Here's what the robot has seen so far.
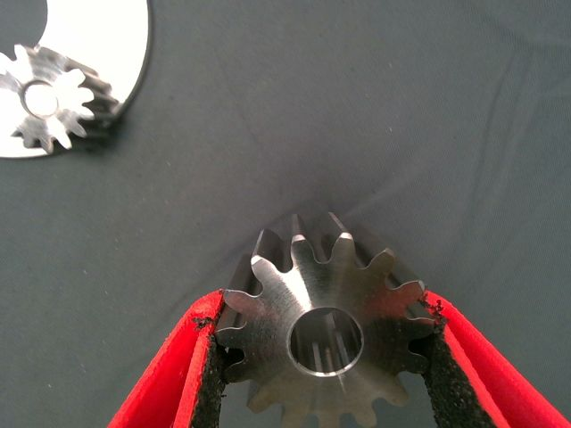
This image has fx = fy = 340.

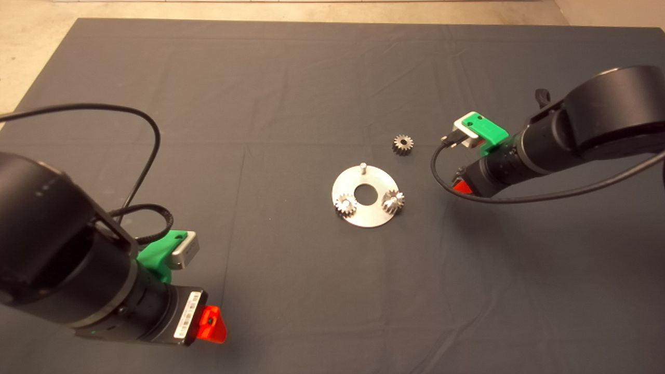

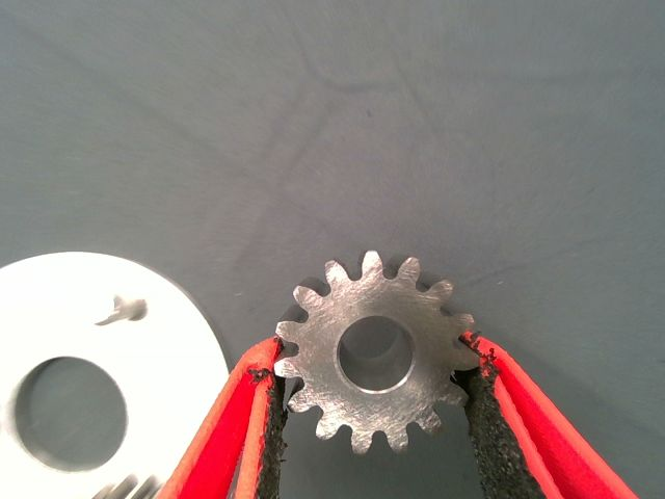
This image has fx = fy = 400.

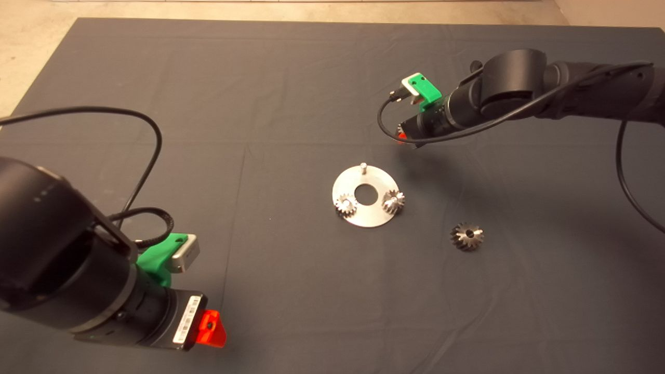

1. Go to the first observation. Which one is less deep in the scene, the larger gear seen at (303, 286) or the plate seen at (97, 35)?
the larger gear
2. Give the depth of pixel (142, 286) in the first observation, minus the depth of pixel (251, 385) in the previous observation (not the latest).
0.117 metres
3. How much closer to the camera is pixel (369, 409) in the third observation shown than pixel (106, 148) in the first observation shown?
0.098 metres
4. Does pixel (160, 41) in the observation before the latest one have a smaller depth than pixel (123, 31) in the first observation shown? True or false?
false
